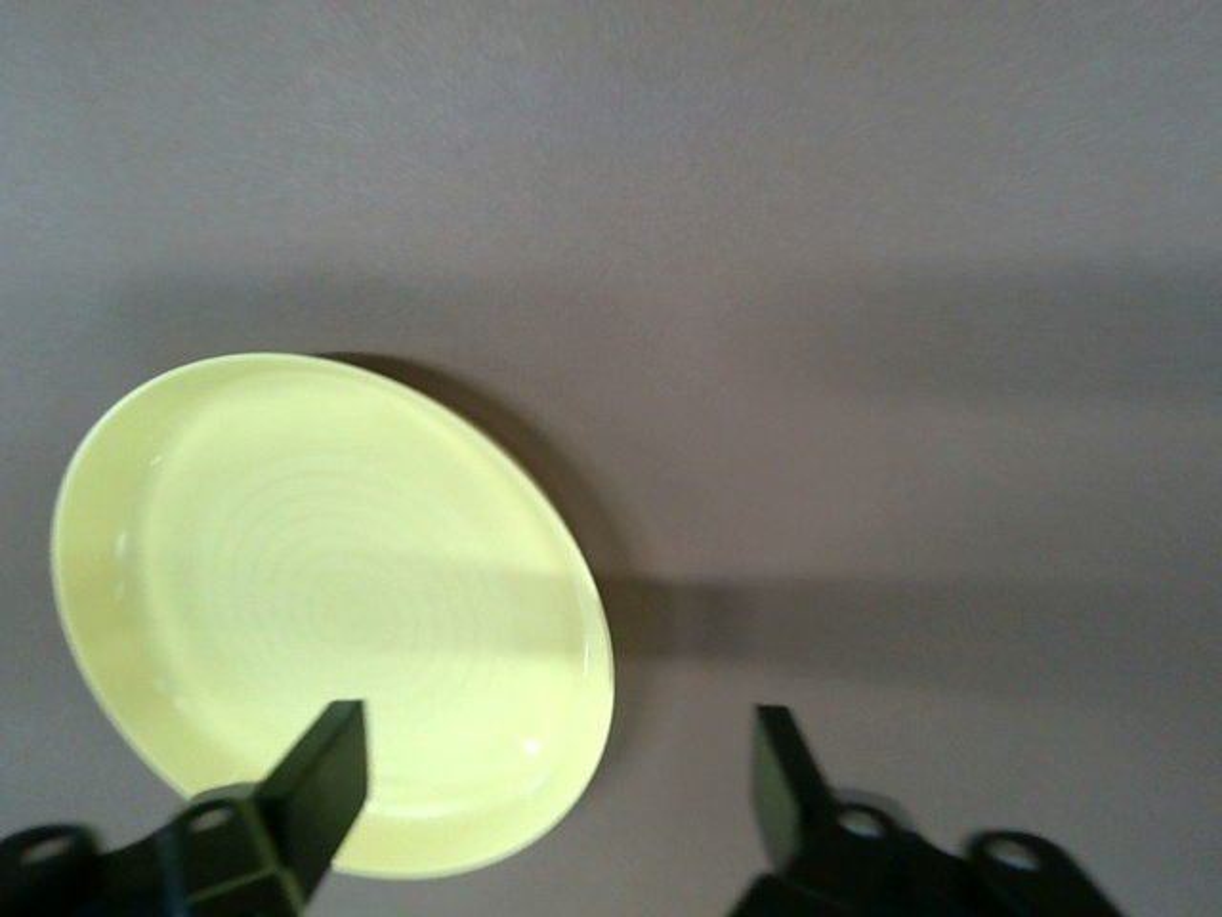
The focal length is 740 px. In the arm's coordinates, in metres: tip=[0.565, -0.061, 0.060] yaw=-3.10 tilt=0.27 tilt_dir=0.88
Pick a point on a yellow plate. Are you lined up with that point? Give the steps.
Yellow plate: at (287, 535)
Where the gripper would land: (609, 614)
Offset right in the picture ≈ -0.104 m
Offset up in the picture ≈ 0.014 m
Picture right, in the arm's axes = (cos(yaw), sin(yaw)) = (cos(-3.10), sin(-3.10)) = (-0.999, -0.042)
Picture up, in the arm's axes = (-sin(yaw), cos(yaw)) = (0.042, -0.999)
Move = offset right × picture right + offset up × picture up = -0.104 × (-0.999, -0.042) + 0.014 × (0.042, -0.999) = (0.104, -0.010) m
New position = tip + move = (0.565, -0.061) + (0.104, -0.010) = (0.669, -0.071) m
Distance to move = √(0.104² + (-0.010)²) = 0.104 m
Lined up (within 0.02 m)? 0.104 ≥ 0.02, so no
